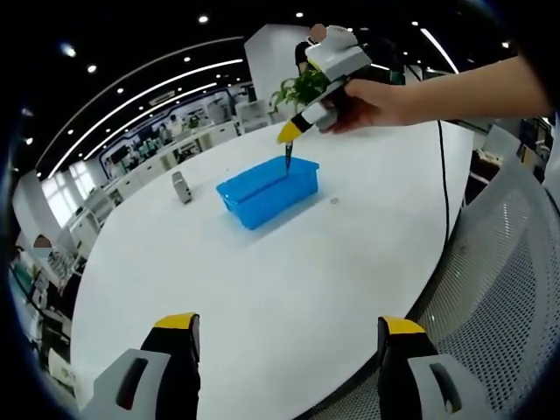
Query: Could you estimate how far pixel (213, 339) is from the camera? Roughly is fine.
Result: about 0.17 m
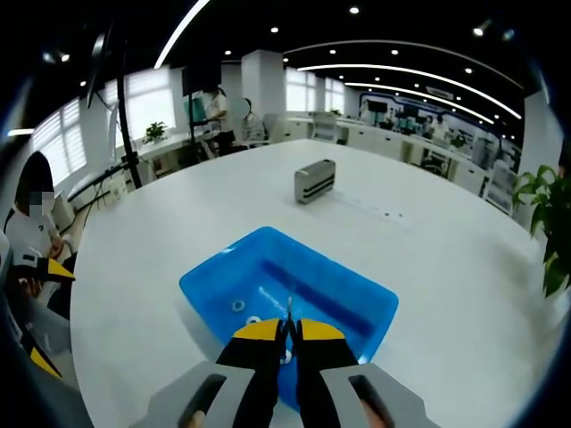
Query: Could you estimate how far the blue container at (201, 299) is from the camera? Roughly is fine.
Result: about 0.17 m
